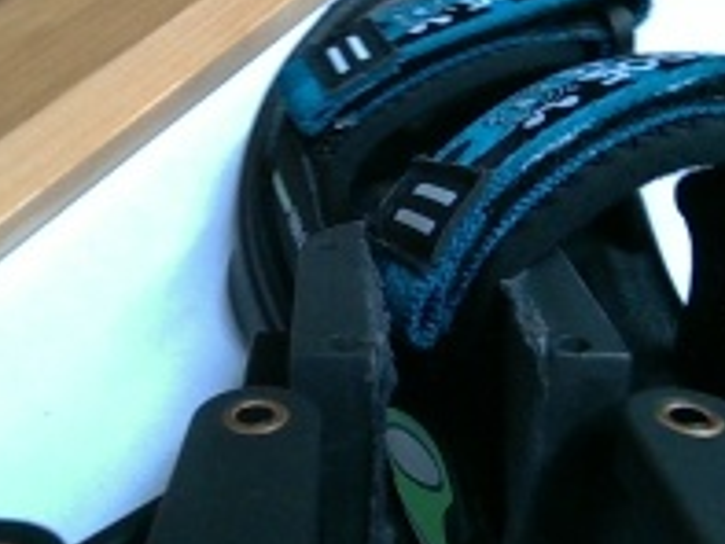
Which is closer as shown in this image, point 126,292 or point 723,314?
point 723,314

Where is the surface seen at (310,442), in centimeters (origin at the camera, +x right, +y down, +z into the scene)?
(-0.4, 1.4, 6.5)

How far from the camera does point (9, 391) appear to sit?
159mm

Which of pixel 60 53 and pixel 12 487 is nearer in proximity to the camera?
pixel 12 487

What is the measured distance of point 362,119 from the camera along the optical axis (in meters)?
0.130

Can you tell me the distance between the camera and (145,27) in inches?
8.47

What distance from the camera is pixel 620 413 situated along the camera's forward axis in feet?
0.230

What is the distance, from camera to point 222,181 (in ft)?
0.633

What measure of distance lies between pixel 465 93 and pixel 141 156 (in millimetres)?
96

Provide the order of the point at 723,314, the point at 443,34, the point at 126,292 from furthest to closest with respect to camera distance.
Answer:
the point at 126,292
the point at 443,34
the point at 723,314

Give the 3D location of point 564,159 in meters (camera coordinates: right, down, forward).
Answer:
(0.021, -0.012, 0.083)

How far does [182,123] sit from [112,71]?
0.022 meters

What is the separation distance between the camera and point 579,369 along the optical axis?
0.071 meters

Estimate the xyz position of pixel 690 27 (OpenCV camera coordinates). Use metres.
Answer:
(0.097, -0.073, 0.235)

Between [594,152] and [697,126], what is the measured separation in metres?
0.014

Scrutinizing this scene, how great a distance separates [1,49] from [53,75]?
1.8 cm

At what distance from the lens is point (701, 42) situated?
0.231 metres

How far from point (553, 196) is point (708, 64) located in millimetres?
25

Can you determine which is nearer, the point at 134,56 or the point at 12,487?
the point at 12,487

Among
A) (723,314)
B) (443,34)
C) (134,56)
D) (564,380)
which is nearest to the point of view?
(564,380)

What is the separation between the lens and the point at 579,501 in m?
0.075

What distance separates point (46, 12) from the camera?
21.7 cm
